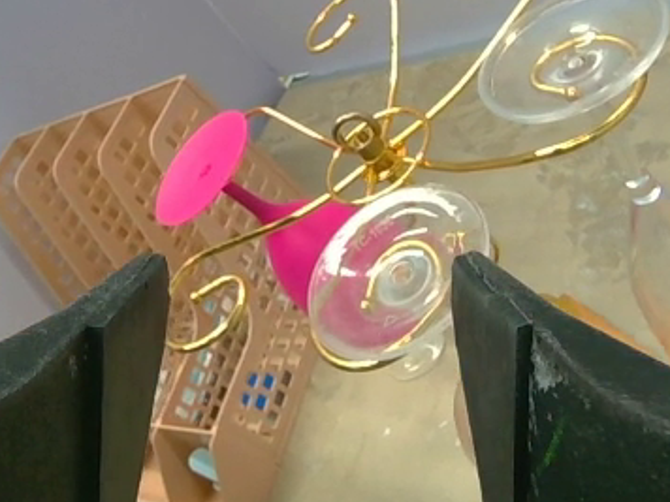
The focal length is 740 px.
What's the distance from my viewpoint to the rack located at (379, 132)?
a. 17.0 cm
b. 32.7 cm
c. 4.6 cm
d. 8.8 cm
b
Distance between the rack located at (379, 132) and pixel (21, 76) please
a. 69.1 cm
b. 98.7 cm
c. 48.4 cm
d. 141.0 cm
a
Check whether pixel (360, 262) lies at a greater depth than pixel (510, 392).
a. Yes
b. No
a
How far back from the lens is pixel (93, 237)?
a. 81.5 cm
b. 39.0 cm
a
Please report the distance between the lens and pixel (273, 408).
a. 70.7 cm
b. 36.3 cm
a
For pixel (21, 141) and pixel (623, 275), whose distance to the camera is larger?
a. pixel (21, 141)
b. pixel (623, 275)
a
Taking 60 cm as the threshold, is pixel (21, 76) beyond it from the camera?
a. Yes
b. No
a
